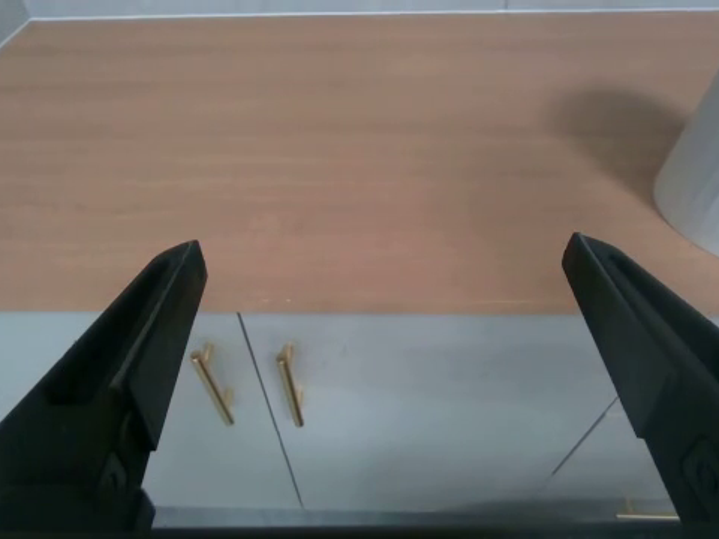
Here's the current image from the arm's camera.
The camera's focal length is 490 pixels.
1. How far does the spot at pixel (409, 213) lie from the point of view of this shot?
roughly 0.480 m
2. How far does the spot at pixel (622, 139) lie from the point of view of this shot?
roughly 0.574 m
3. How far does the spot at pixel (607, 413) lie from the point of view of this shot?
roughly 0.627 m
4. How far does the spot at pixel (232, 500) lie from the point of view of this shot?
roughly 1.052 m
5. How far does the spot at pixel (511, 303) lie from the point of view of this shot?
roughly 0.413 m
6. How far does the spot at pixel (522, 183) lie from the point of view of this shot?
roughly 0.515 m
